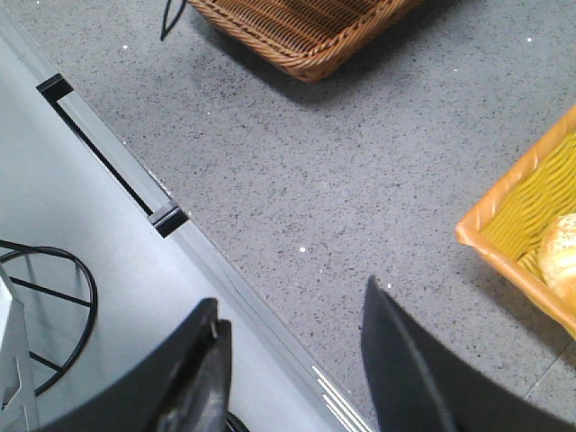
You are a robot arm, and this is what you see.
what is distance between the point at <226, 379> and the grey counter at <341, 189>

Approx. 11.3 in

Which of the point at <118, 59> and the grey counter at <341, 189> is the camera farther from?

The point at <118, 59>

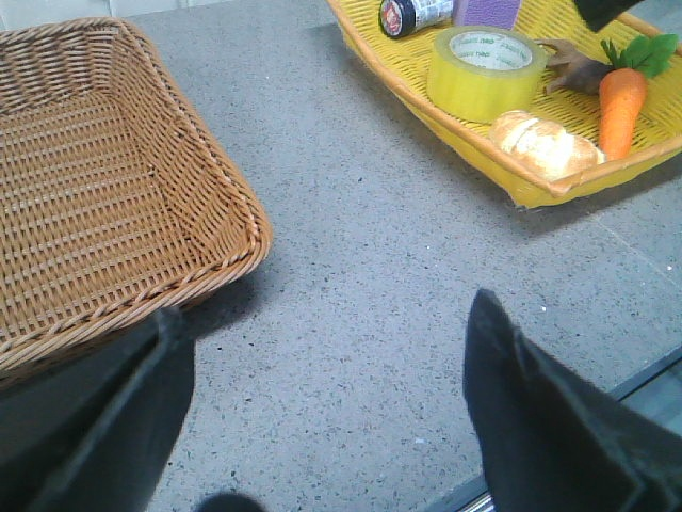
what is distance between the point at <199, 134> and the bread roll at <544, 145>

Approx. 10.3 in

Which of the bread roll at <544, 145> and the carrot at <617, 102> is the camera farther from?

The carrot

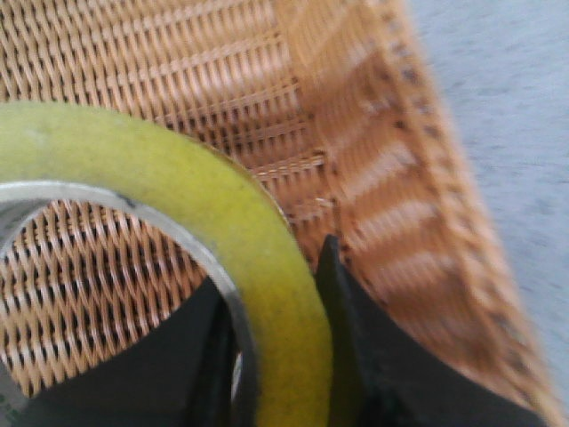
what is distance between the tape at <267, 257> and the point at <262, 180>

Approx. 4.6 in

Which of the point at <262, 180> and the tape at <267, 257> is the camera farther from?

The point at <262, 180>

